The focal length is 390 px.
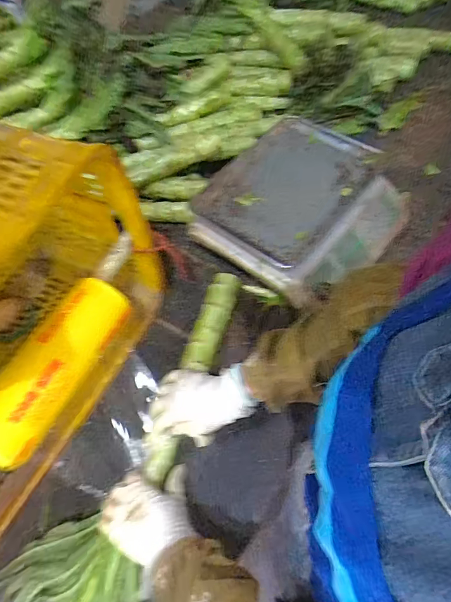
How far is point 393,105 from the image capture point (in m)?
0.926

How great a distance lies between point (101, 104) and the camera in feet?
2.834

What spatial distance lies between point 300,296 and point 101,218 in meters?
0.356

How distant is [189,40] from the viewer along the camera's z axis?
0.991 meters

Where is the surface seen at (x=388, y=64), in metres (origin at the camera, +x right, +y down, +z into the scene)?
(0.403, -0.584, 0.961)

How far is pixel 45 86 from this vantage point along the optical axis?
89.1cm

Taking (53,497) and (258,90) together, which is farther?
(258,90)

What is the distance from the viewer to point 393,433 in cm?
26.0

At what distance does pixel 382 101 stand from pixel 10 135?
0.824m

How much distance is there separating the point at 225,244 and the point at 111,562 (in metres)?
0.495

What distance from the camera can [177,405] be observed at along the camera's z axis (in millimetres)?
557

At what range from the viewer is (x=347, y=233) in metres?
0.681

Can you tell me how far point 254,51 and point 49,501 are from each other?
1090mm

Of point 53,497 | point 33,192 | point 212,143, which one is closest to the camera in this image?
point 33,192

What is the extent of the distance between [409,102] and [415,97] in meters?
0.021

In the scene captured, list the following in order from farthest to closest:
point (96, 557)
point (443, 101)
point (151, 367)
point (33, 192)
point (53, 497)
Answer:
point (443, 101) → point (151, 367) → point (53, 497) → point (96, 557) → point (33, 192)

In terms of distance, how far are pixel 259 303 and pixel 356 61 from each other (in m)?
0.669

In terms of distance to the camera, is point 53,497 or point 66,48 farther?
point 66,48

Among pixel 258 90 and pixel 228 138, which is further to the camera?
pixel 258 90

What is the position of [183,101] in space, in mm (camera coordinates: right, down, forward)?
(-101, -481, 937)

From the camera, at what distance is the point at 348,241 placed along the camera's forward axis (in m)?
0.685

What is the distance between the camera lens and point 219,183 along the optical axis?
2.393ft

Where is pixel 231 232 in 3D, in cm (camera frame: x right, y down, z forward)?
(1.1, -12.1, 68.4)
